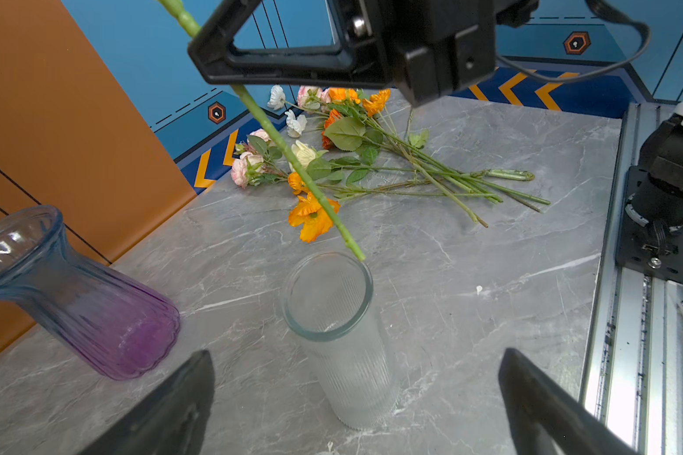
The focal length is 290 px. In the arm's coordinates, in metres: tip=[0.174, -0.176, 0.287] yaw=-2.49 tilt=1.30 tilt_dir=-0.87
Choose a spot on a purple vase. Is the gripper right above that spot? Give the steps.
Purple vase: at (19, 264)
Going straight down, the gripper lands: below the picture
Offset right in the picture ≈ -0.314 m
Offset up in the picture ≈ 0.125 m
Picture right, in the arm's axes = (cos(yaw), sin(yaw)) = (cos(-2.49), sin(-2.49)) = (-0.795, -0.606)
Picture up, in the arm's axes = (-sin(yaw), cos(yaw)) = (0.606, -0.795)
Move = offset right * picture right + offset up * picture up = -0.314 * (-0.795, -0.606) + 0.125 * (0.606, -0.795) = (0.325, 0.091) m
Target = tip + move = (0.174, -0.176) + (0.325, 0.091) = (0.499, -0.085) m
Distance to move = sqrt(0.325^2 + 0.091^2) = 0.337 m
Lined up (within 0.02 m)? 0.337 >= 0.02, so no
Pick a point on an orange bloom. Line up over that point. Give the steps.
Orange bloom: at (308, 215)
Going straight down, the gripper lands: below the picture
Offset right in the picture ≈ -0.085 m
Offset up in the picture ≈ 0.228 m
Picture right, in the arm's axes = (cos(yaw), sin(yaw)) = (cos(-2.49), sin(-2.49)) = (-0.795, -0.606)
Picture up, in the arm's axes = (-sin(yaw), cos(yaw)) = (0.606, -0.795)
Move = offset right * picture right + offset up * picture up = -0.085 * (-0.795, -0.606) + 0.228 * (0.606, -0.795) = (0.206, -0.130) m
Target = tip + move = (0.174, -0.176) + (0.206, -0.130) = (0.380, -0.306) m
Distance to move = sqrt(0.206^2 + (-0.130)^2) = 0.244 m
Lined up to begin with (within 0.02 m)? 0.244 >= 0.02, so no
